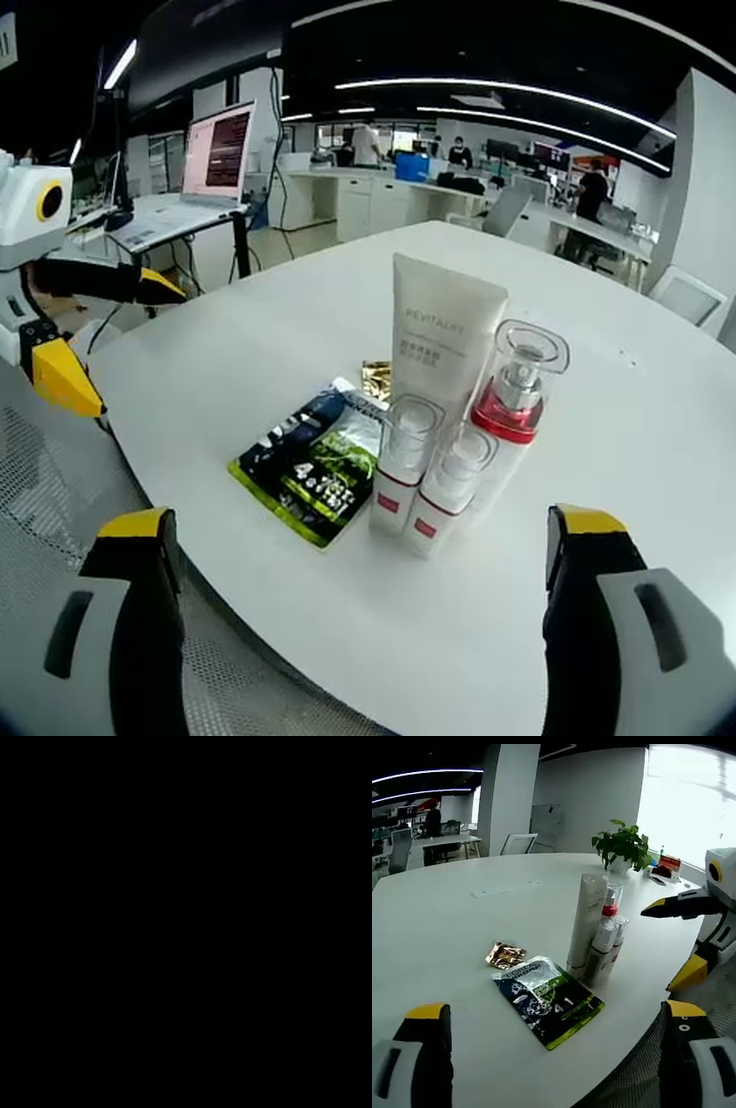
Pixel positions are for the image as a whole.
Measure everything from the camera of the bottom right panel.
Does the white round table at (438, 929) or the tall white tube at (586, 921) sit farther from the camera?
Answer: white round table
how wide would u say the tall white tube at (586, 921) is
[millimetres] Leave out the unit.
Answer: 33
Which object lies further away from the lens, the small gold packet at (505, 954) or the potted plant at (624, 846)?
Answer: potted plant
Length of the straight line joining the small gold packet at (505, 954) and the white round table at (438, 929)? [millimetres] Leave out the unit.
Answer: 198
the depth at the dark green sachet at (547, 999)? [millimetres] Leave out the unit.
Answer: 270
